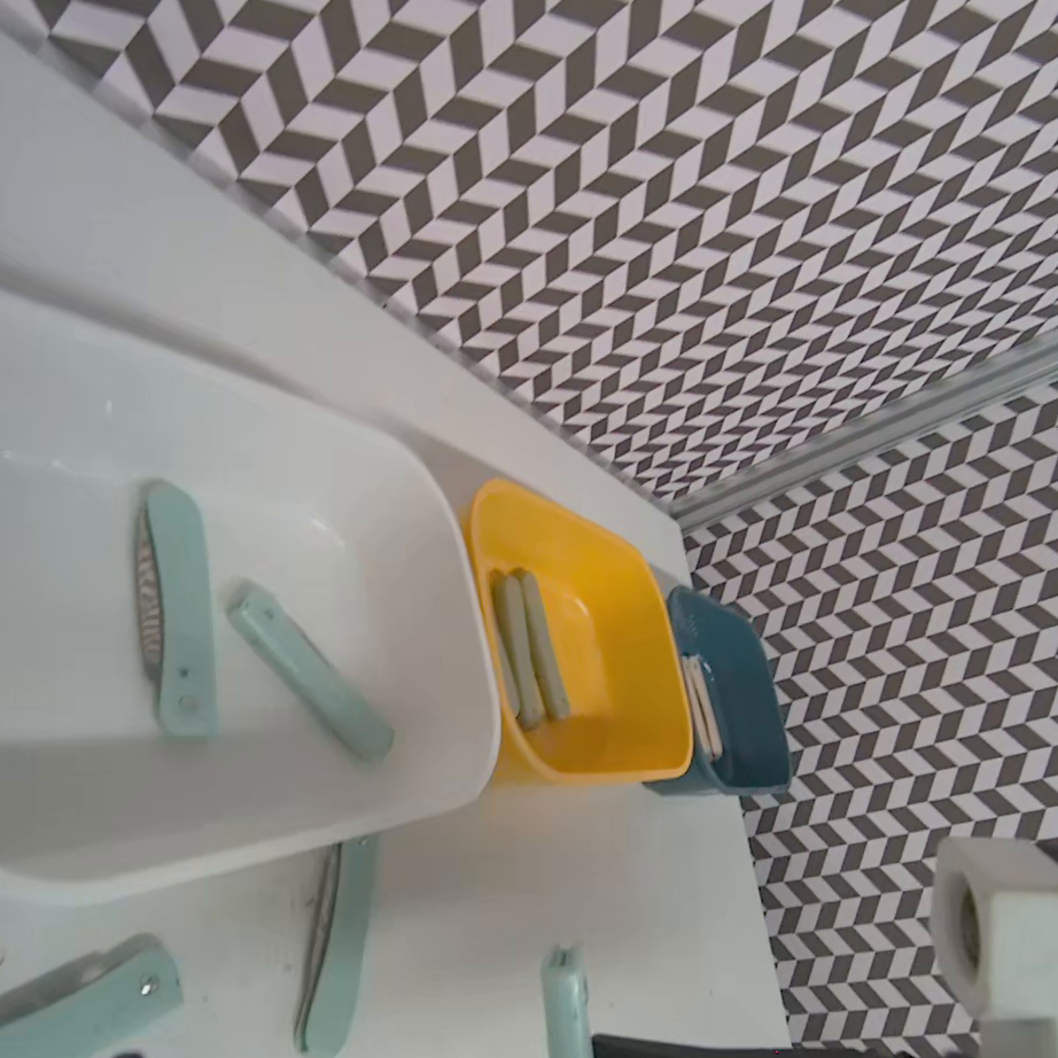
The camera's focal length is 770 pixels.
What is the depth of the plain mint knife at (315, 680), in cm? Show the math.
True span ≈ 10.9 cm
Edge pixels: (234, 592), (386, 758)
Apparent span = √((386 − 234)² + (758 − 592)²) = 225 px
Distance from the camera = focal length × true span / apparent span = 770 × 10.9 / 225 = 37.3 cm
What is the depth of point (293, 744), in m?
0.360
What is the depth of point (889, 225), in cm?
57.8
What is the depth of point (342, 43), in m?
0.395
